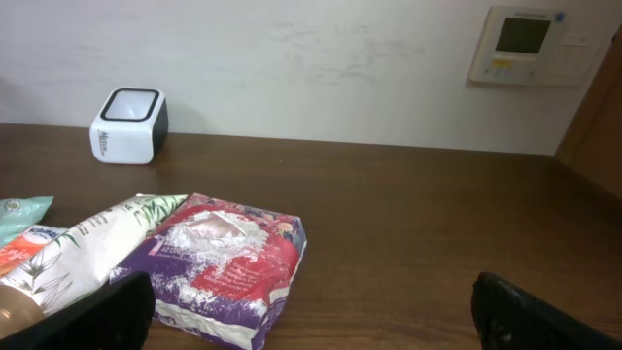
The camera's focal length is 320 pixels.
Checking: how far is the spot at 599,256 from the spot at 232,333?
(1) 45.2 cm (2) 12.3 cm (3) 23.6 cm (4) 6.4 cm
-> (1)
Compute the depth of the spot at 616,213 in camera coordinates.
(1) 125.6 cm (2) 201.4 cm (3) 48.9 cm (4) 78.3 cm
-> (3)
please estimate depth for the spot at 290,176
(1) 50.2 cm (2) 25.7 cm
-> (1)
